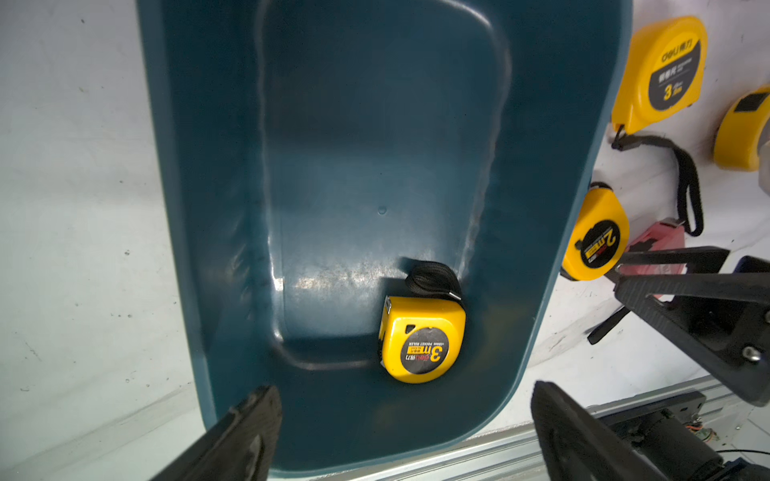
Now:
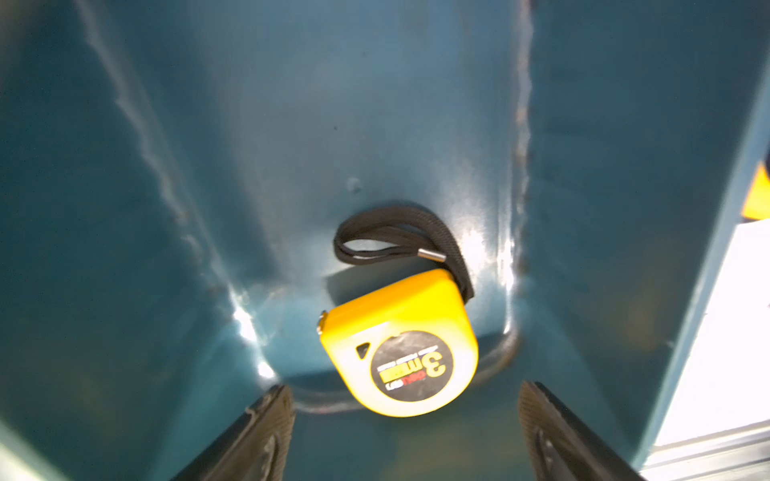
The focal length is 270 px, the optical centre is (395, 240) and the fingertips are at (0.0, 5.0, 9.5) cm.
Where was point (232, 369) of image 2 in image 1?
[254, 321]
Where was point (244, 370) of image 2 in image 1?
[264, 327]
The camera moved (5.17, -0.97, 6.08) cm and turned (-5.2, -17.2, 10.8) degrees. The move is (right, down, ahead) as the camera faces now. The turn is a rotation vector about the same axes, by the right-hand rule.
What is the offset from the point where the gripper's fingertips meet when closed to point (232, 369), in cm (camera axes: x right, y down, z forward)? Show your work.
In image 1: (254, 321)
Lens distortion: small
With the camera's turn undone = (254, 321) rotated by (5.2, 17.2, -10.8) degrees = (360, 304)
Parallax in x = 360 − 232 = 128 px
Pixels from centre = 360 − 395 = -35 px
Depth = (focal length × move right − pixels from centre × move ahead) ÷ parallax = (270 × 5.17 − (-35) × 6.08) ÷ 128 = (1395.9 − (-212.8)) ÷ 128 = 1608.7 ÷ 128 = 12.6 cm
Right of the camera ≈ -7.6 cm
Down from the camera ≈ 5.6 cm
From the fingertips = (right, down, depth) − fingertips = (-7.6, 5.6, 12.6) − (0.0, 5.0, 9.5) = (-7.6, 0.6, 3.1) cm
Between the fingers? no
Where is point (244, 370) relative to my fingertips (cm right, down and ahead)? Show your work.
In image 1: (264, 327)
Lens distortion: small
With the camera's turn undone = (264, 327) rotated by (5.2, 17.2, -10.8) degrees = (369, 308)
Parallax in x = 369 − 244 = 125 px
Pixels from centre = 369 − 395 = -26 px
Depth = (focal length × move right − pixels from centre × move ahead) ÷ parallax = (270 × 5.17 − (-26) × 6.08) ÷ 125 = (1395.9 − (-158.08)) ÷ 125 = 1553.98 ÷ 125 = 12.4 cm
Right of the camera ≈ -6.9 cm
Down from the camera ≈ 5.6 cm
From the fingertips = (right, down, depth) − fingertips = (-6.9, 5.6, 12.4) − (0.0, 5.0, 9.5) = (-6.9, 0.6, 2.9) cm
Between the fingers? no
